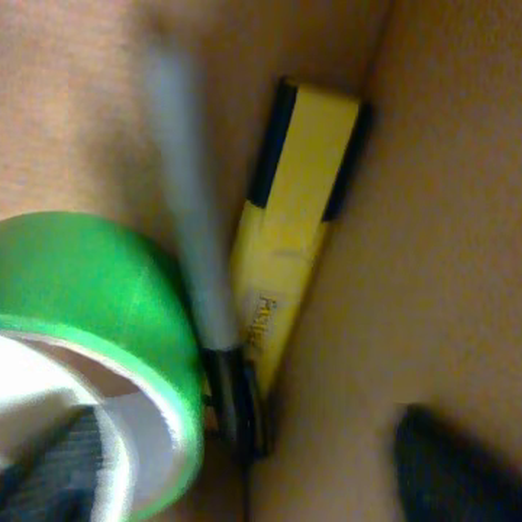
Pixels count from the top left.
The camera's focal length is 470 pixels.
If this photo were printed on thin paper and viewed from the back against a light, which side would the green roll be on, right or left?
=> right
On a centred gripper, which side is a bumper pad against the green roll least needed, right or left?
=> right
